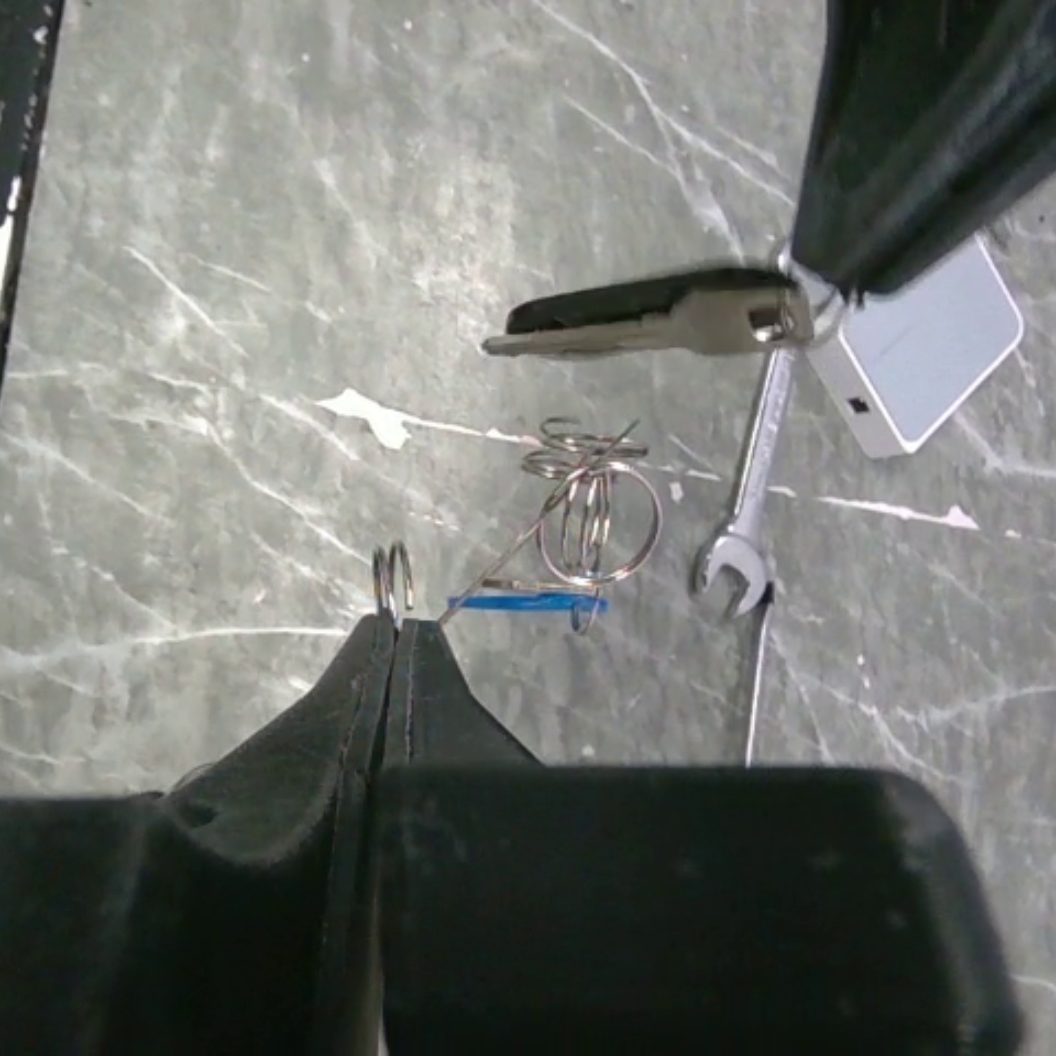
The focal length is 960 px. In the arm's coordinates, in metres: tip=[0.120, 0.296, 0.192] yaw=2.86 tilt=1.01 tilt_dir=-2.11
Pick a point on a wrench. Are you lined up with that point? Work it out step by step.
Wrench: pixel (735, 548)
Going straight down, the gripper lands at: (219, 627)
Gap right in the picture ≈ 0.210 m
Gap up in the picture ≈ 0.032 m
Picture right, in the arm's axes = (cos(yaw), sin(yaw)) = (cos(2.86), sin(2.86)) = (-0.961, 0.278)
Picture up, in the arm's axes = (-sin(yaw), cos(yaw)) = (-0.278, -0.961)
Move = gap right * picture right + gap up * picture up = 0.210 * (-0.961, 0.278) + 0.032 * (-0.278, -0.961) = (-0.211, 0.028) m
New position = tip + move = (0.120, 0.296) + (-0.211, 0.028) = (-0.091, 0.324) m
Distance to move = sqrt((-0.211)^2 + 0.028^2) = 0.213 m
Lined up (within 0.02 m)? 0.213 >= 0.02, so no
